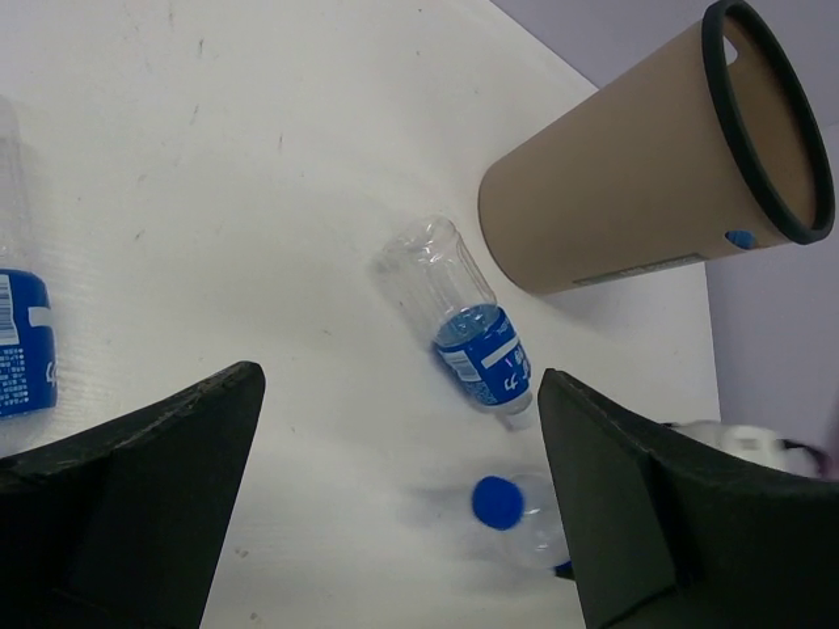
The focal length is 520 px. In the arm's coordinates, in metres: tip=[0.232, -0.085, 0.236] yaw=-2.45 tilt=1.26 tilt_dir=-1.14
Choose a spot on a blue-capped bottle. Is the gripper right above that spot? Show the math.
Blue-capped bottle: at (28, 341)
Spot straight below the gripper: (184, 426)
Offset right in the image ≈ -0.087 m
Offset up in the image ≈ 0.030 m
Image right, in the arm's axes = (cos(yaw), sin(yaw)) = (cos(-2.45), sin(-2.45)) = (-0.770, -0.638)
Image up, in the arm's axes = (-sin(yaw), cos(yaw)) = (0.638, -0.770)
Move = offset right × image right + offset up × image up = -0.087 × (-0.770, -0.638) + 0.030 × (0.638, -0.770) = (0.086, 0.032) m
Goal = tip + move = (0.232, -0.085) + (0.086, 0.032) = (0.318, -0.053) m
Length of the move = √(0.086² + 0.032²) = 0.092 m
Lined up (within 0.02 m)? 0.092 ≥ 0.02, so no
